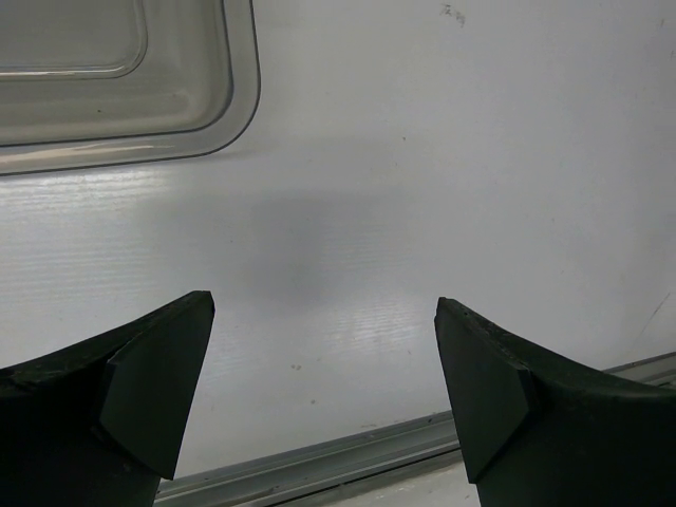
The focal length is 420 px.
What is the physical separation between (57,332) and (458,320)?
299mm

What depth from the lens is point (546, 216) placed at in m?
0.432

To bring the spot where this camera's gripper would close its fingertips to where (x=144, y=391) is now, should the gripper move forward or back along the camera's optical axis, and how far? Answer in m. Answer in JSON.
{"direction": "back", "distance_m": 0.050}

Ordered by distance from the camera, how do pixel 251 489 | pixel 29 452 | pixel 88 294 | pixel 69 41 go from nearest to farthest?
pixel 29 452 < pixel 69 41 < pixel 88 294 < pixel 251 489

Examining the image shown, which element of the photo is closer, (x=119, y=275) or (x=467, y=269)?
(x=119, y=275)

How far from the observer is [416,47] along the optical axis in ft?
1.141

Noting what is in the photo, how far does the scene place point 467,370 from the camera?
111 mm

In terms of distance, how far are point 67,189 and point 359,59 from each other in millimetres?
238

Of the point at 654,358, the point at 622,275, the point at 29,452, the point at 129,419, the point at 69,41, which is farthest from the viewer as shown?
the point at 654,358

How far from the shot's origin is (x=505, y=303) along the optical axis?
1.426 ft

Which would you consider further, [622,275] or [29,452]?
[622,275]

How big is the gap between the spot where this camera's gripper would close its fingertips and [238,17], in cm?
16.9

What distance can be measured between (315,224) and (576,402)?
0.297 meters

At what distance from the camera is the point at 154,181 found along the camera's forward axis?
0.300 meters

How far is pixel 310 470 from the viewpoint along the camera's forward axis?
401 mm

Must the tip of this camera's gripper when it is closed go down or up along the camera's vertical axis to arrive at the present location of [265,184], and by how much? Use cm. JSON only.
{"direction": "up", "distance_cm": 7.4}

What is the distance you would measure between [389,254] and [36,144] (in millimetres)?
277

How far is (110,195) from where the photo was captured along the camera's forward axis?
0.292 meters

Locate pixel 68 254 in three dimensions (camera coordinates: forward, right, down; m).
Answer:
(0.290, -0.191, -0.002)

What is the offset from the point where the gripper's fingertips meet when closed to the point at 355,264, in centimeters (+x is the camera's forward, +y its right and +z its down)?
(21.8, 2.1, -1.0)

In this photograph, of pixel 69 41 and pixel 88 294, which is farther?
pixel 88 294

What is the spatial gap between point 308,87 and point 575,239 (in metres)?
0.330

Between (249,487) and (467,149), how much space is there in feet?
1.224

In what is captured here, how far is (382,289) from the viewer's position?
15.04 inches

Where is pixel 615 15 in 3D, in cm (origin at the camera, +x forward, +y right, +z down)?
(41.2, 27.8, -24.3)

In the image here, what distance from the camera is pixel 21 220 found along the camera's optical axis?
277 millimetres

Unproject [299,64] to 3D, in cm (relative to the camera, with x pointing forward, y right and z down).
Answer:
(31.9, -3.0, -14.8)
